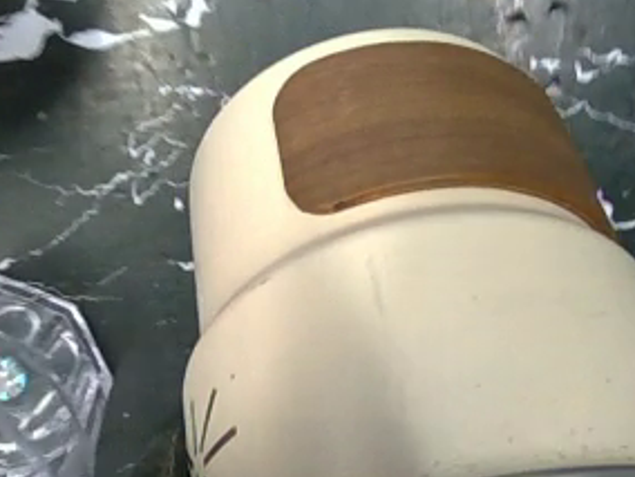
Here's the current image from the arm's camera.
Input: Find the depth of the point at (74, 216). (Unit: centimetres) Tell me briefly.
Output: From the lens, the point at (74, 216) is about 24.8 centimetres away.
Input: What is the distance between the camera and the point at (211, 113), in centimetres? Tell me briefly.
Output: The point at (211, 113) is at a depth of 24.3 centimetres.
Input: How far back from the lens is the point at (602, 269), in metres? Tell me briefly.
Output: Relative to the camera, the point at (602, 269) sits at a depth of 0.112 metres.
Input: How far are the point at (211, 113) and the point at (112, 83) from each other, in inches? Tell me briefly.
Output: The estimated distance from the point at (112, 83) to the point at (211, 113) is 1.1 inches.
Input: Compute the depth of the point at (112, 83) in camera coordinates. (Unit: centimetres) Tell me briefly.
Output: In camera coordinates, the point at (112, 83) has a depth of 24.0 centimetres.
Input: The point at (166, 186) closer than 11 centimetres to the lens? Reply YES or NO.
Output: NO
